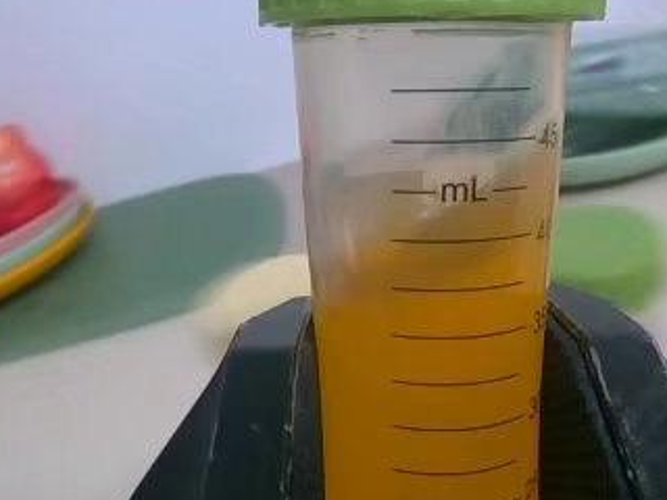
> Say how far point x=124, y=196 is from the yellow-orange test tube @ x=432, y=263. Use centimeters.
58.8cm.
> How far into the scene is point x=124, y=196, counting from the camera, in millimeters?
639mm.
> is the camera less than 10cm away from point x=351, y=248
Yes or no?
Yes.
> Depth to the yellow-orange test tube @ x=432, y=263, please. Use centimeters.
7.7cm.
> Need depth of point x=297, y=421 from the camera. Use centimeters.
7.2cm.
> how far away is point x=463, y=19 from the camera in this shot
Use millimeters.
70mm.
